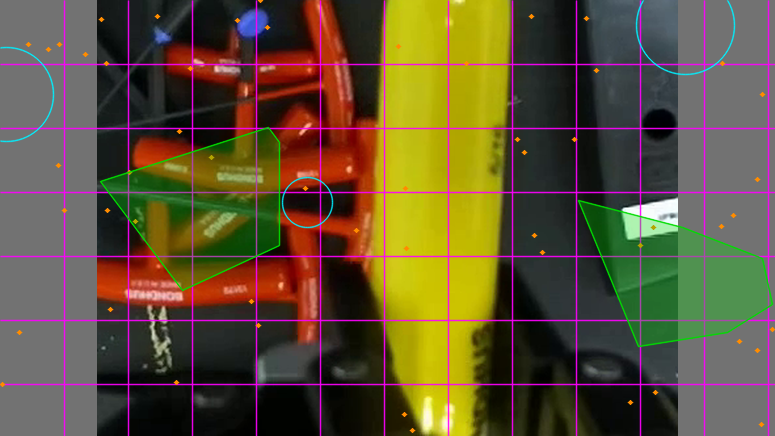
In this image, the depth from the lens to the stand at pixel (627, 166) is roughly 38.1 cm.
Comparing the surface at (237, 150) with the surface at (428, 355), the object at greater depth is the surface at (237, 150).
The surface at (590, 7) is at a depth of 37.5 cm.
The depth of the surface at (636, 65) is 37.7 cm.
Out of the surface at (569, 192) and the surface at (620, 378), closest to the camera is the surface at (620, 378).
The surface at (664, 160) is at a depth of 37.9 cm.
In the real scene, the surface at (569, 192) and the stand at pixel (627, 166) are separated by 5.6 cm, point to point.
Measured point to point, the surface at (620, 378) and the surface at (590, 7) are 26.6 cm apart.
